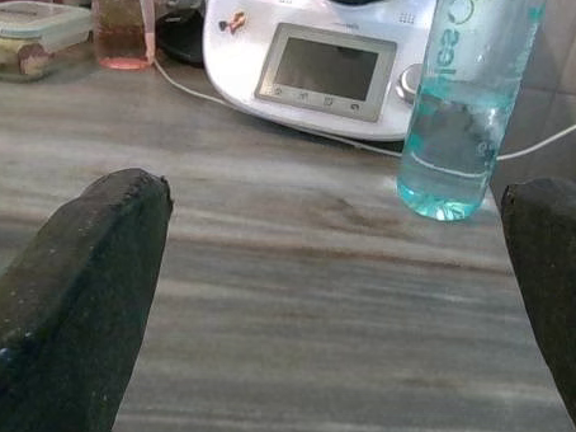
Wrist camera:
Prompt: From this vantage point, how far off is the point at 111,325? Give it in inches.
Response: 2.9 in

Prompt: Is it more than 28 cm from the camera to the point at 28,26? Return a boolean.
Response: True

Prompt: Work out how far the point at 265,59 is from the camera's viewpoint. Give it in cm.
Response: 49.7 cm

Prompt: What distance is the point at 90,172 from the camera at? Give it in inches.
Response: 15.6 in

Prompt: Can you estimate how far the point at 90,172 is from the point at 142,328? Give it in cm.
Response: 33.7 cm

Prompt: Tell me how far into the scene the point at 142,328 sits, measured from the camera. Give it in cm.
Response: 8.8 cm

